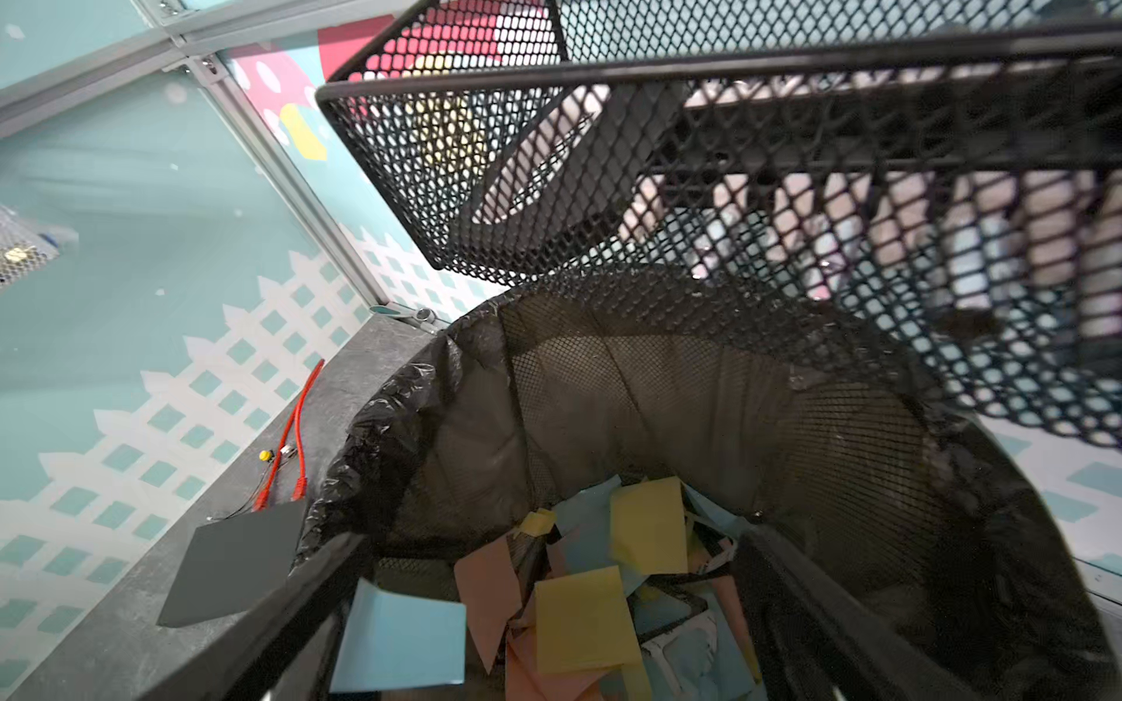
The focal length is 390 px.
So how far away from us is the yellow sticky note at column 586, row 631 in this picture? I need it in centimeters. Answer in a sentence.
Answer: The yellow sticky note at column 586, row 631 is at a depth of 31.3 cm.
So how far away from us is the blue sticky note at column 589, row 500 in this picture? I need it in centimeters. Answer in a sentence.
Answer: The blue sticky note at column 589, row 500 is at a depth of 38.8 cm.
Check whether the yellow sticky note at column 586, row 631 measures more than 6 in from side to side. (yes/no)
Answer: No.
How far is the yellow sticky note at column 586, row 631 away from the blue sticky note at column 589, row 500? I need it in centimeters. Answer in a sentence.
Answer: The Euclidean distance from the yellow sticky note at column 586, row 631 to the blue sticky note at column 589, row 500 measures 10.3 cm.
